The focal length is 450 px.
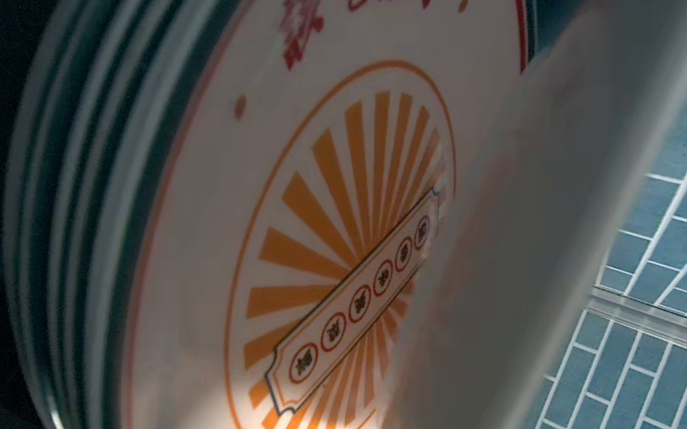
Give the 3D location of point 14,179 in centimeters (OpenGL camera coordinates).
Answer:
(-5.3, 0.5, -7.7)

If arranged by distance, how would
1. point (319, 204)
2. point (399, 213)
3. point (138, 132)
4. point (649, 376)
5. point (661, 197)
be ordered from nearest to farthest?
point (138, 132) < point (319, 204) < point (399, 213) < point (661, 197) < point (649, 376)

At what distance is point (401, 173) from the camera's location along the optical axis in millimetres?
131

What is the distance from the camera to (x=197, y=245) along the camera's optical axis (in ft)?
0.254

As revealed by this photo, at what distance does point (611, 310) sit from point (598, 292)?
0.110 feet

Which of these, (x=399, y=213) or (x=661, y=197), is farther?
(x=661, y=197)

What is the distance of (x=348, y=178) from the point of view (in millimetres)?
113

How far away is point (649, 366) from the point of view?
655mm

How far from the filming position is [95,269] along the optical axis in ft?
0.218

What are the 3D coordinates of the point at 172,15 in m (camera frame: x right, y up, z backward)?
(-0.023, 0.024, -0.069)

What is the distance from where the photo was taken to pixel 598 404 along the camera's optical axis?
66.0cm

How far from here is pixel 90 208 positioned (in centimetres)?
6.7

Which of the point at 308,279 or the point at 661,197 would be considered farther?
the point at 661,197

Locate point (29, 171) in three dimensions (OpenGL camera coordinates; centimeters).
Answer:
(-4.8, 0.5, -7.3)

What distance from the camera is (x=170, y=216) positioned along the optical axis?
0.071m

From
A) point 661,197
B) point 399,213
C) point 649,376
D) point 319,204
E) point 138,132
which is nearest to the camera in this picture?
point 138,132

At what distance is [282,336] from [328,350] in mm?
21

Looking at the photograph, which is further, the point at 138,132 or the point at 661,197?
the point at 661,197

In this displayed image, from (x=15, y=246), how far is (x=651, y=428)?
80.7cm

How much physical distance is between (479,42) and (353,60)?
57 mm

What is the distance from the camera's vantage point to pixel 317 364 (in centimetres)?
11.7

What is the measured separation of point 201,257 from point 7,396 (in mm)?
59
